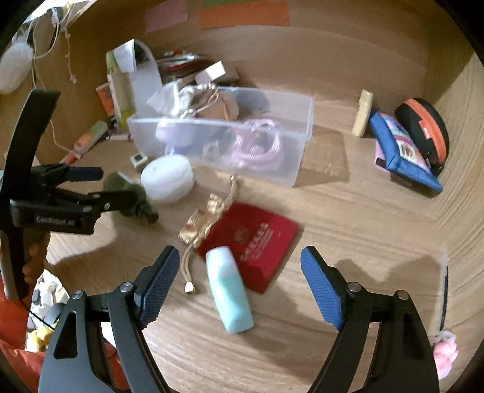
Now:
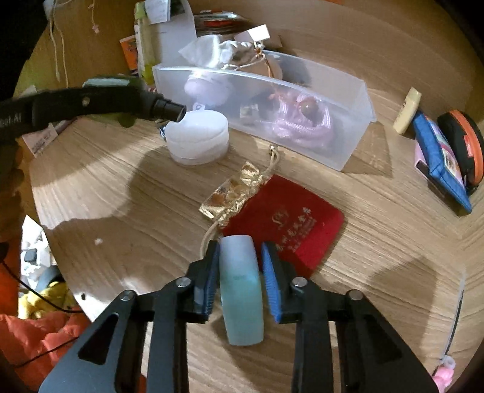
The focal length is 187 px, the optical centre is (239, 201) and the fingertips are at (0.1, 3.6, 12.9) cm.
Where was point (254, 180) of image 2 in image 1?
[218, 208]
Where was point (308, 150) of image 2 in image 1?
[263, 174]
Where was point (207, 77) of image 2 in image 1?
[171, 126]
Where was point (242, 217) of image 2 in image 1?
[211, 239]
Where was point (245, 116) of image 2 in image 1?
[207, 153]
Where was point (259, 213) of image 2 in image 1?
[223, 234]
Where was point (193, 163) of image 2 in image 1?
[166, 200]
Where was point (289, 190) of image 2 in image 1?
[247, 211]
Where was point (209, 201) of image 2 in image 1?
[184, 229]
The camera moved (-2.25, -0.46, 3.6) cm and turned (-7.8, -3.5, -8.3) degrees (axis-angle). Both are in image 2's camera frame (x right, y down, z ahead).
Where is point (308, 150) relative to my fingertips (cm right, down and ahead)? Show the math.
Match in image 1: (263, 174)
Lens distortion: too large to triangulate
Estimated depth ≈ 17.9 cm
Right of the camera ≈ 7.1 cm
Down from the camera ≈ -5.2 cm
From the fingertips = (right, down, depth) - fingertips = (7.1, -5.2, 17.9) - (0.1, 3.6, 12.9) = (7.0, -8.8, 5.0) cm
Is that point where the fingertips would close? no
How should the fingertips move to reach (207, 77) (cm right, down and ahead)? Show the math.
Match in image 1: (171, 126)
Lens distortion: too large to triangulate
Estimated depth ≈ 16.3 cm
Right of the camera ≈ -3.4 cm
Down from the camera ≈ -13.0 cm
From the fingertips = (right, down, depth) - fingertips = (-3.4, -13.0, 16.3) - (0.1, 3.6, 12.9) = (-3.5, -16.6, 3.4) cm
Is that point where the fingertips would close? no
